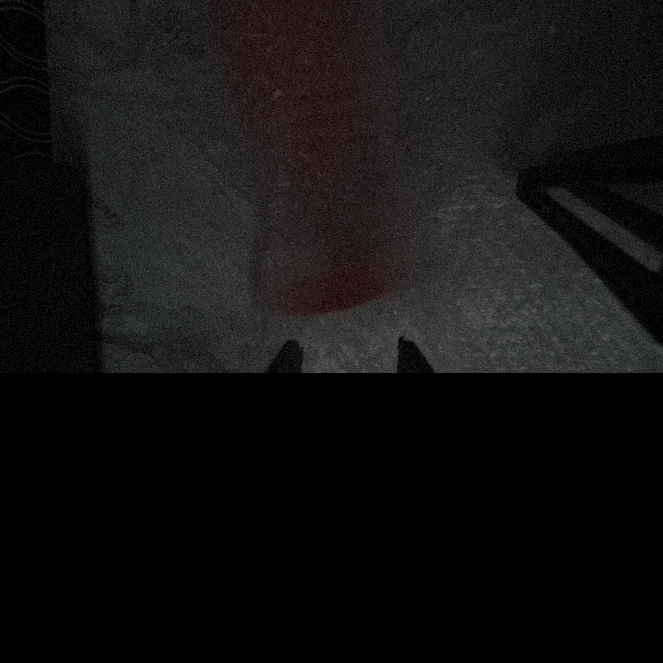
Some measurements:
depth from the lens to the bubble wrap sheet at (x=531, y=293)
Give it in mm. 158
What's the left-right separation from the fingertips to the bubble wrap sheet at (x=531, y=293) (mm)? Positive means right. 107
